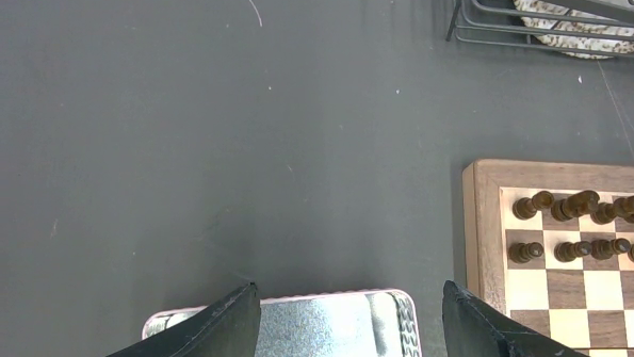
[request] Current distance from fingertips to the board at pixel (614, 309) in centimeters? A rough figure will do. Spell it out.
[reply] Twenty-six centimetres.
